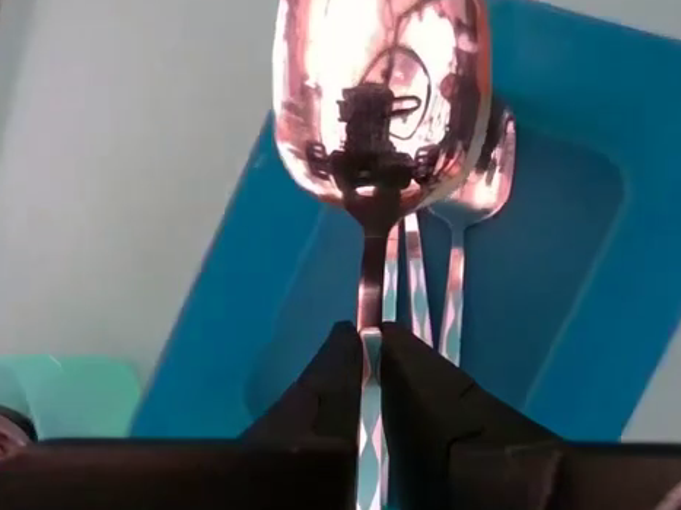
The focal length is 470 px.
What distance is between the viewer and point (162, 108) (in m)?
0.25

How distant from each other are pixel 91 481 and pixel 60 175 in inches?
10.78

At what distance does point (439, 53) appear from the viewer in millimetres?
90

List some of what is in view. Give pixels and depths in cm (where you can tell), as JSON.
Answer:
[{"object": "shiny silver spoon", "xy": [379, 101], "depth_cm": 9.2}, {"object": "blue bin", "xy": [646, 242], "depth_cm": 18.2}, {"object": "pale teal bin", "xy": [25, 408]}]

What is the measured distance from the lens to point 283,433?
5.8cm

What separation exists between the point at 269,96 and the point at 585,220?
15.4cm

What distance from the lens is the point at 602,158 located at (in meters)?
0.19

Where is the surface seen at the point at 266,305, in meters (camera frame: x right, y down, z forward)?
(-0.033, 0.022, 0.209)

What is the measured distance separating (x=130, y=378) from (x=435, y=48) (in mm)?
208

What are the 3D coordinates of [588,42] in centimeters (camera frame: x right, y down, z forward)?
(7.6, -6.5, 14.8)

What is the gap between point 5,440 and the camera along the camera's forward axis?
0.664 ft

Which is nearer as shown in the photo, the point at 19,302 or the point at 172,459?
the point at 172,459

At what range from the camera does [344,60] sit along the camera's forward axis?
0.297 feet

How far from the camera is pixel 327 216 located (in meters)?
0.22

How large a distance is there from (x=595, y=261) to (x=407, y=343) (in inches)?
5.37

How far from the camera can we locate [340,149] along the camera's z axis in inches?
3.71

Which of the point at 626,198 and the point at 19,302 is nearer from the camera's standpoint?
the point at 626,198

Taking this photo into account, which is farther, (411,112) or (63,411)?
(63,411)
